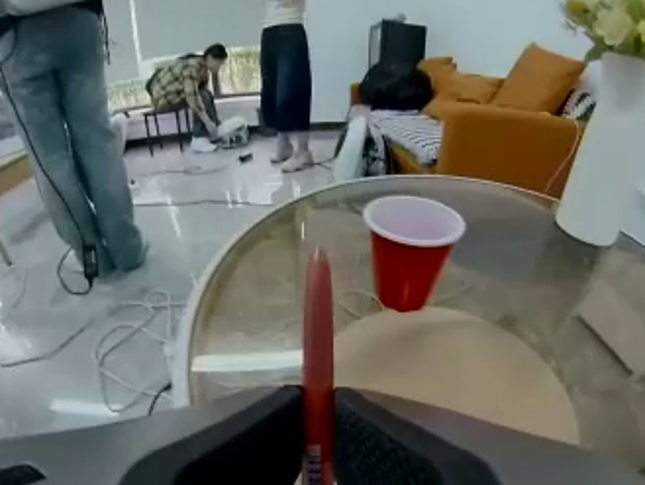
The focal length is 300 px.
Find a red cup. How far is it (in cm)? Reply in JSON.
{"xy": [412, 250], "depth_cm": 19.4}
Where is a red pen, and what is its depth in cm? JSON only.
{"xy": [318, 419], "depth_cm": 9.9}
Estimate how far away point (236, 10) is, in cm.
253.0
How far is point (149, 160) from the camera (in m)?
2.434
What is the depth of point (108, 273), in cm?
101.1
